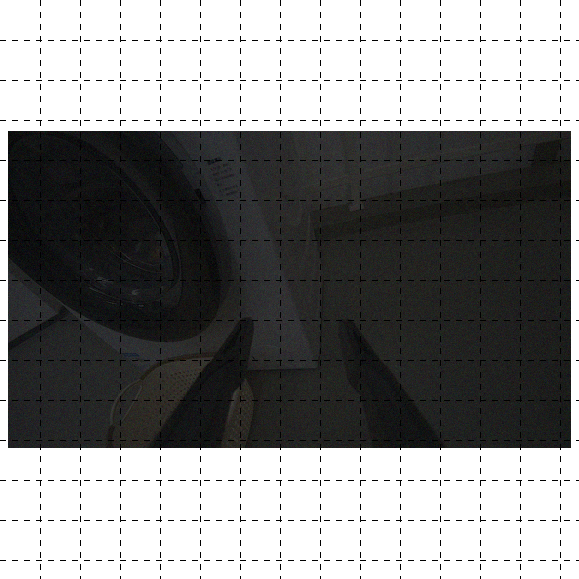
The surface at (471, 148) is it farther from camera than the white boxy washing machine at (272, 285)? Yes
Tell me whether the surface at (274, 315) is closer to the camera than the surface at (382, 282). Yes
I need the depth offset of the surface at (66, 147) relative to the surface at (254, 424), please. -20.1 cm
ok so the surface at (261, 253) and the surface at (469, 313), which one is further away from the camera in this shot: The surface at (469, 313)
